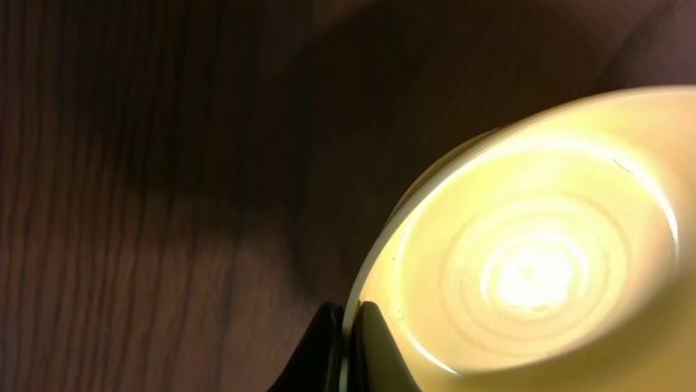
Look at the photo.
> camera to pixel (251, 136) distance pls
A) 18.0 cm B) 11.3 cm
B
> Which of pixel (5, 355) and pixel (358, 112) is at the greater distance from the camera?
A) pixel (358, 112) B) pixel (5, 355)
B
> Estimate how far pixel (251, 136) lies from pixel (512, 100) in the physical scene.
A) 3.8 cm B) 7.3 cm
B
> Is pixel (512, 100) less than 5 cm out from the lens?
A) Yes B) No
B
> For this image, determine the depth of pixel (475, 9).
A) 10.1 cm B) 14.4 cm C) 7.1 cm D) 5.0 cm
A
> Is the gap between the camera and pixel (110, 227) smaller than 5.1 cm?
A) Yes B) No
B
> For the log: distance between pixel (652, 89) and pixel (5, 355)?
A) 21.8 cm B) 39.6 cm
A
